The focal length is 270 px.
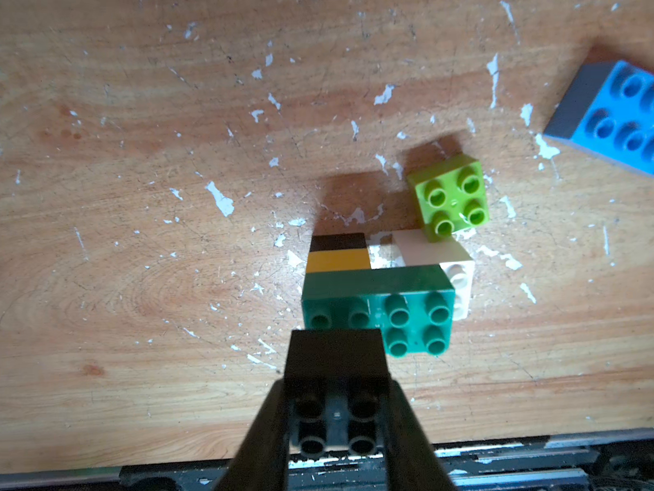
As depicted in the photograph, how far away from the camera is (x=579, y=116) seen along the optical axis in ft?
0.400

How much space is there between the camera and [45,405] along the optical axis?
0.236 meters

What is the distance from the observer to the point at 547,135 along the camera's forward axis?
137 millimetres

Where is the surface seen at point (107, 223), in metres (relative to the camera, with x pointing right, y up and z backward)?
(-0.130, 0.012, -0.165)

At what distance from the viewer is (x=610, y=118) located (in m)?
0.117

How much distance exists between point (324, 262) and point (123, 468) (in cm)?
31.3

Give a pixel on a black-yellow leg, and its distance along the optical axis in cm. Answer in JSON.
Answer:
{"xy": [338, 253], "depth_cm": 14.5}

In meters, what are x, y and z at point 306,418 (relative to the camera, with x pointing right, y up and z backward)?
(-0.006, -0.048, -0.083)

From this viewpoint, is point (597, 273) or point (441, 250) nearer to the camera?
point (441, 250)

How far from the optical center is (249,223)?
163 mm

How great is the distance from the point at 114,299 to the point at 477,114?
0.801 feet

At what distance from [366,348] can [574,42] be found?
0.530 ft

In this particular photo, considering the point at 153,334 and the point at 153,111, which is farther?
the point at 153,334

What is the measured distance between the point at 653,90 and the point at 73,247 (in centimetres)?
31.0

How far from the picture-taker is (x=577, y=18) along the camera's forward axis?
11.9cm

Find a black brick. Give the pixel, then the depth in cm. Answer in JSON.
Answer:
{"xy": [335, 361], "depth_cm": 8.5}

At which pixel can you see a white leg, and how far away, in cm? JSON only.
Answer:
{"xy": [445, 259], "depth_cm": 13.3}

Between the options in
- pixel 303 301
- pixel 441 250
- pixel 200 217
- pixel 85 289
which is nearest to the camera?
pixel 303 301

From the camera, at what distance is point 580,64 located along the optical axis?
12.7 centimetres

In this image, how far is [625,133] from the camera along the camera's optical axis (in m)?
0.120
